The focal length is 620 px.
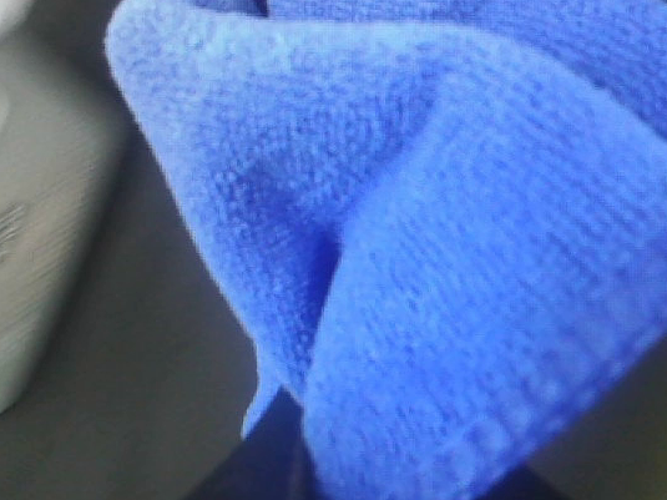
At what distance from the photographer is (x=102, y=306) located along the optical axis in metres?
0.630

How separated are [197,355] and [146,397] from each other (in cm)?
6.1

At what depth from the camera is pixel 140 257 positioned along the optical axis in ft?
2.062

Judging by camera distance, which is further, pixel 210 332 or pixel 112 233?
pixel 112 233

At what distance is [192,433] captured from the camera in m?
0.545

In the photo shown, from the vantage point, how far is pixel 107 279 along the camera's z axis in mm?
637

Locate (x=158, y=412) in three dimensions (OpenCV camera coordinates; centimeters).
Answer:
(-15.5, 14.4, 56.6)

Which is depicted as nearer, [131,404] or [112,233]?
[131,404]

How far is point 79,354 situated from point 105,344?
0.031m

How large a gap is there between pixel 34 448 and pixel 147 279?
0.189 meters

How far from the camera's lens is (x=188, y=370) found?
56.6 centimetres

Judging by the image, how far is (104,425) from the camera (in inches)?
23.07

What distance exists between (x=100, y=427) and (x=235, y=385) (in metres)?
0.144

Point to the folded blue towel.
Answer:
[455, 211]

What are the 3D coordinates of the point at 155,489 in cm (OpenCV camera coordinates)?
(-15.1, 20.4, 54.5)

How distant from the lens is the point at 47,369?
0.634 metres

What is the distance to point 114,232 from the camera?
65.3 cm
